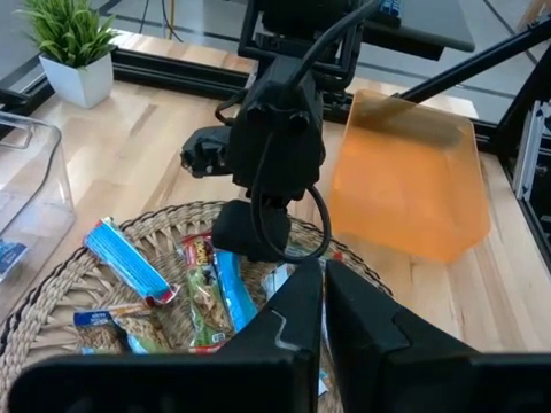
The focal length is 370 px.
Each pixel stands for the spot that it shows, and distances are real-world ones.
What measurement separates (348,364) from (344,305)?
0.012 meters

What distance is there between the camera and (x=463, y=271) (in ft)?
1.430

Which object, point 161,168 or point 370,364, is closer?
point 370,364

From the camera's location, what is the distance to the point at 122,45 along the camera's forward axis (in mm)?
692

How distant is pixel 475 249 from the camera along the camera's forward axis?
18.23 inches

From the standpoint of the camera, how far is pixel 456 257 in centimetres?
43.7

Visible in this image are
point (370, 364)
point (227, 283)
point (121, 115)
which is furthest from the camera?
point (121, 115)

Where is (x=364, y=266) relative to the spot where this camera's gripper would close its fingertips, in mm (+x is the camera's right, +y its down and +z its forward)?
(88, 49, 313)

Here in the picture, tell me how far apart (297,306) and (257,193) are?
17.1cm

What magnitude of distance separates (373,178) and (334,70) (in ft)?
1.004

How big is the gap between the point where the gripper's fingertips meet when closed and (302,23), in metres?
0.198

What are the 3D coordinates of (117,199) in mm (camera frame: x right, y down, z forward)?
(-187, -9, 446)

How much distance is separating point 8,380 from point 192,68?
516 millimetres

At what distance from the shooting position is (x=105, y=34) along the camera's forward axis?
0.511m

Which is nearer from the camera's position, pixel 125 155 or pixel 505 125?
pixel 125 155

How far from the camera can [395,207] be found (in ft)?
1.634

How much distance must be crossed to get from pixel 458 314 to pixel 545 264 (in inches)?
6.64

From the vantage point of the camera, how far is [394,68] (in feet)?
7.998

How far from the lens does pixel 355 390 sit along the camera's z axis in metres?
0.073

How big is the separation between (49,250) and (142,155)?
171 millimetres

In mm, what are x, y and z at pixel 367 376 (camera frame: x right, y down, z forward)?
(16, 30, 65)

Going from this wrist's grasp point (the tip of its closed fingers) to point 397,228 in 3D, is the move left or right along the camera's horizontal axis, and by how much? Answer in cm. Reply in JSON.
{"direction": "right", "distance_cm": 12.9}

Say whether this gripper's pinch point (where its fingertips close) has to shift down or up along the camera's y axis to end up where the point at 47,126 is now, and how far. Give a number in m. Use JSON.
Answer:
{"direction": "up", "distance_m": 0.096}

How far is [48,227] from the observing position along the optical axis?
1.323 ft

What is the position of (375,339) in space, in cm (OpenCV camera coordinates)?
(1.7, 2.2, 6.1)

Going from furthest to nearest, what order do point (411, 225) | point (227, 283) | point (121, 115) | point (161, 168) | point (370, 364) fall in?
point (121, 115) > point (161, 168) > point (411, 225) > point (227, 283) > point (370, 364)

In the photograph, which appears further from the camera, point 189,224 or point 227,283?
point 189,224
